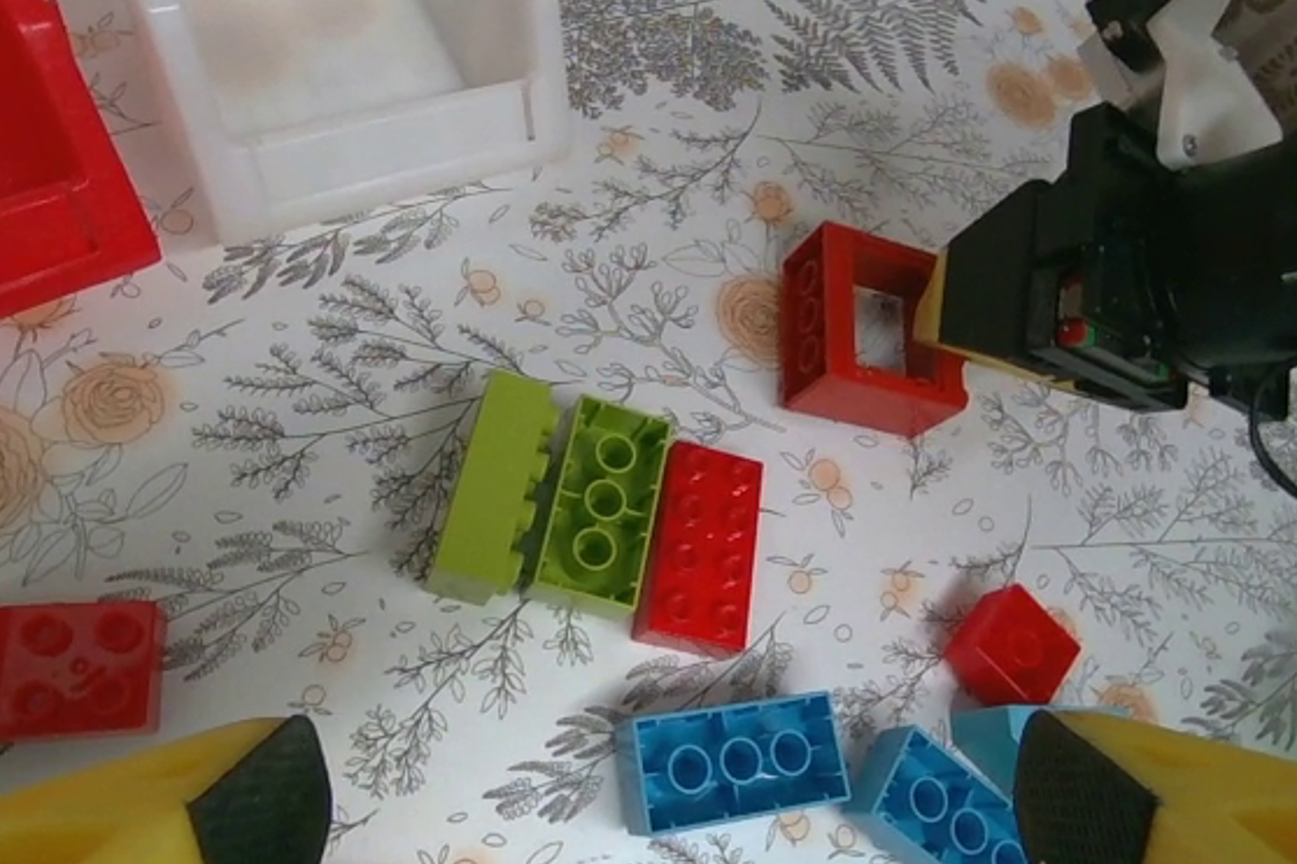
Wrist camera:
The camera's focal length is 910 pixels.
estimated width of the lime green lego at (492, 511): 0.9 inches.
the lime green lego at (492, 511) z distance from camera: 10.1 inches.
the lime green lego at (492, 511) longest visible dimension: 2.7 inches.
